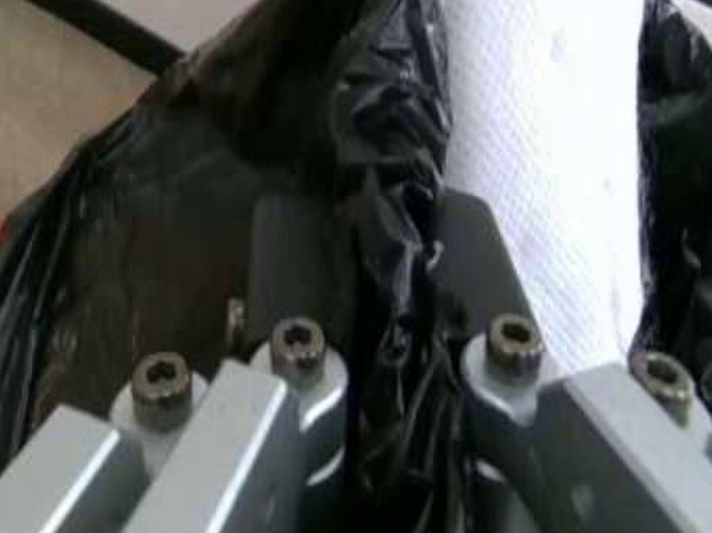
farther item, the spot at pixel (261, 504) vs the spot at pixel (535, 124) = the spot at pixel (535, 124)
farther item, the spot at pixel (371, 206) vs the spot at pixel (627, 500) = the spot at pixel (371, 206)
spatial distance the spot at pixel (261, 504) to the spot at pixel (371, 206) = 40 mm
